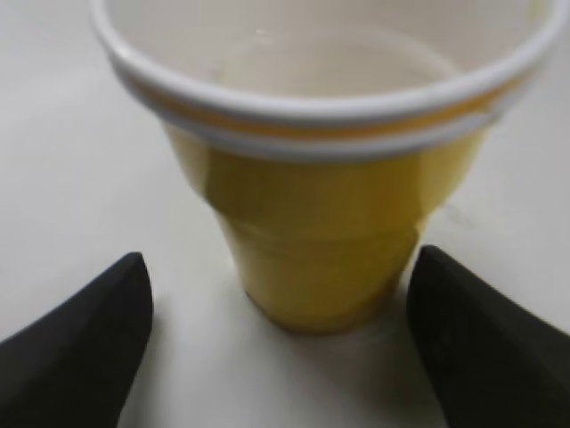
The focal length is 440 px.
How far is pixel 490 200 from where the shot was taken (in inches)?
5.51

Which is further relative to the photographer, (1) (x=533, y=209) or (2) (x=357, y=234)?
(1) (x=533, y=209)

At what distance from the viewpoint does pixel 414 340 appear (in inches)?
4.62

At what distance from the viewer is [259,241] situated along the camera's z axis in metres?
0.081

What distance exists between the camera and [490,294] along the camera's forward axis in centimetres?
9.6

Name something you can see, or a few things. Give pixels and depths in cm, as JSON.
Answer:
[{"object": "paper cup", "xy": [312, 178], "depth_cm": 5.9}]

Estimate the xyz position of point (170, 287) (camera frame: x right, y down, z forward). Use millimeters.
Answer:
(-33, 26, 126)

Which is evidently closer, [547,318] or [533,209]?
[547,318]

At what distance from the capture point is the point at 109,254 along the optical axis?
0.134 metres

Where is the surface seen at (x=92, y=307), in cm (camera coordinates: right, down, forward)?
(-3.9, 2.2, 8.8)

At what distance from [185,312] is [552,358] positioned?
0.086 meters

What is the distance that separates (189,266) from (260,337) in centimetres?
3.1

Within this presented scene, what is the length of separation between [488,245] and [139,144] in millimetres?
125

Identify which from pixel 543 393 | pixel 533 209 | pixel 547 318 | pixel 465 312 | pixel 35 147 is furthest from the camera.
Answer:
pixel 35 147

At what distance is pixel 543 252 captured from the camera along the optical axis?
0.127 m

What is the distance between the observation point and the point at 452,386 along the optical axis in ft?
0.326

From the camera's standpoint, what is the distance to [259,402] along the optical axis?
0.345ft

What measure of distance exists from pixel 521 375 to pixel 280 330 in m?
0.059
